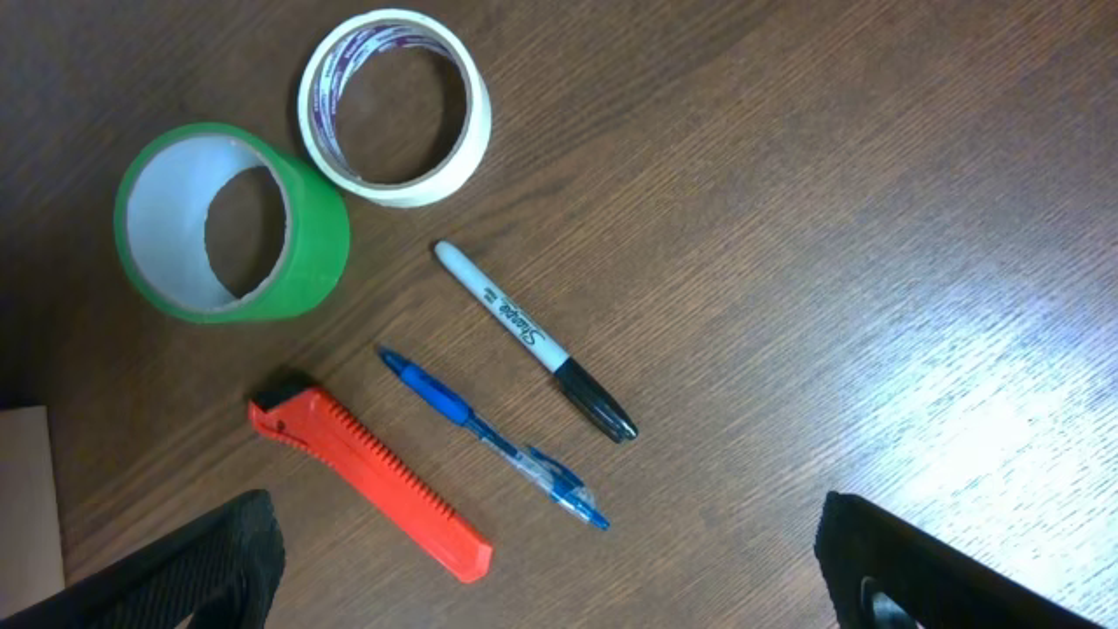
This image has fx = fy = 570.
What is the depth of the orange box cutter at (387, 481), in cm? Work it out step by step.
Actual size ≈ 14.4 cm
Opposite edges: (264, 391), (490, 557)
Apparent size = √((490 - 264)² + (557 - 391)²) = 280 px
Depth = focal length · actual size / apparent size = 570 · 14.4 / 280 = 29.3 cm
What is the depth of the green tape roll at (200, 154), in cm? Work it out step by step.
Actual size ≈ 8.6 cm
Opposite edges: (232, 126), (232, 320)
Apparent size = 320 - 126 = 194 px
Depth = focal length · actual size / apparent size = 570 · 8.6 / 194 = 25.3 cm
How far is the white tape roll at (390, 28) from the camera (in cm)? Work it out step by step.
Actual size ≈ 9.2 cm
Opposite edges: (310, 64), (482, 150)
Apparent size = √((482 - 310)² + (150 - 64)²) = 192 px
Depth = focal length · actual size / apparent size = 570 · 9.2 / 192 = 27.3 cm
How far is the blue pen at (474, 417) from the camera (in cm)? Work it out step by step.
Actual size ≈ 14.3 cm
Opposite edges: (384, 348), (606, 519)
Apparent size = √((606 - 384)² + (519 - 348)²) = 280 px
Depth = focal length · actual size / apparent size = 570 · 14.3 / 280 = 29.1 cm
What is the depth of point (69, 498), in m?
0.32
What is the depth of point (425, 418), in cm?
29.5
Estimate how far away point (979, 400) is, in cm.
26.9
